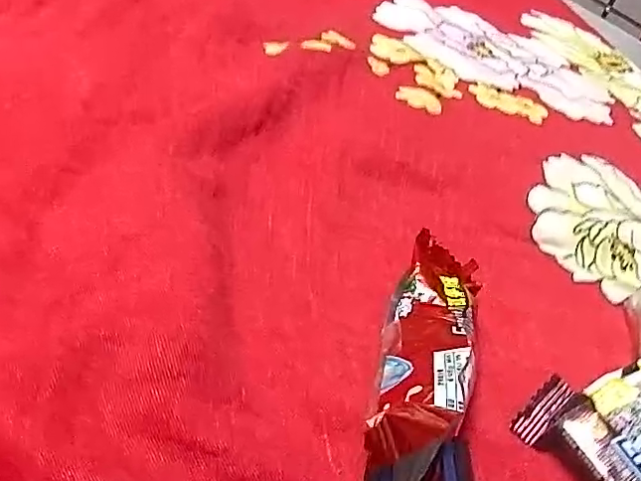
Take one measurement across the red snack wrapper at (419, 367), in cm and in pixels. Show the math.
Actual span: about 2.1 cm
Opposite edges: (381, 361), (471, 377)
Span in the image = sqrt((471 - 381)^2 + (377 - 361)^2) = 91 px
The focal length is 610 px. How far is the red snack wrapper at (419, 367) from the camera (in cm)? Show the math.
Depth = focal length * actual span / span in the image = 610 * 2.1 / 91 = 14.1 cm
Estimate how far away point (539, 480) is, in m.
0.159
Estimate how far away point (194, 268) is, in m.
0.151
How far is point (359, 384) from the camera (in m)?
0.160
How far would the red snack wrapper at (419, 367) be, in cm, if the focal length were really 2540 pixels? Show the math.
Depth = focal length * actual span / span in the image = 2540 * 2.1 / 91 = 58.6 cm
